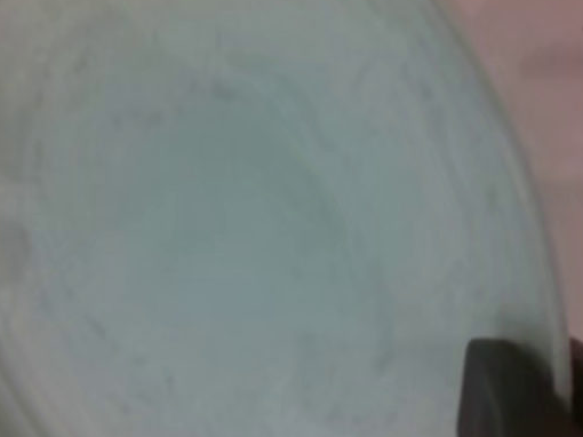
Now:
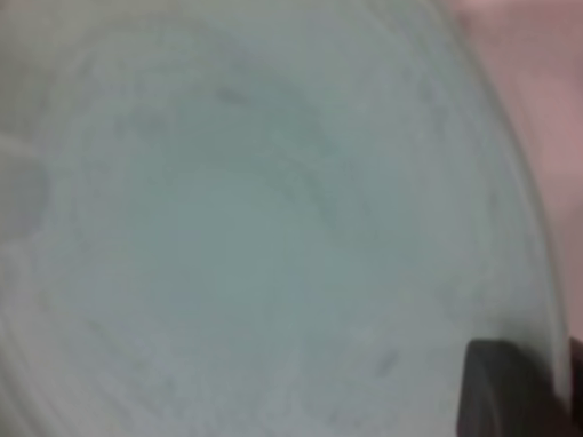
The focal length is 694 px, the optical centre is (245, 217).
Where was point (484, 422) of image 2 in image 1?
on the gripper
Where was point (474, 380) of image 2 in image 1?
on the gripper
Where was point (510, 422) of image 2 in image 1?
on the gripper
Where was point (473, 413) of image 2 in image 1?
on the gripper
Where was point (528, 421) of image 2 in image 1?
on the gripper
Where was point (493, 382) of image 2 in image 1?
on the gripper
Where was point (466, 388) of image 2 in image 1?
on the gripper
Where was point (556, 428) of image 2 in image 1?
on the gripper
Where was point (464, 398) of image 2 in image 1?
on the gripper
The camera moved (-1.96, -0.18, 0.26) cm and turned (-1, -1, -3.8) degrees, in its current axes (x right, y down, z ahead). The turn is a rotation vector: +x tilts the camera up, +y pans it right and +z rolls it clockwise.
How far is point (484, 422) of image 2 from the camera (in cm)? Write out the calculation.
Match in image 1: it moves with the camera, so can't triangulate
Estimated depth ≈ 9.9 cm
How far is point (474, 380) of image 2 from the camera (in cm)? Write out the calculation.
Match in image 1: it moves with the camera, so can't triangulate
Estimated depth ≈ 10.9 cm
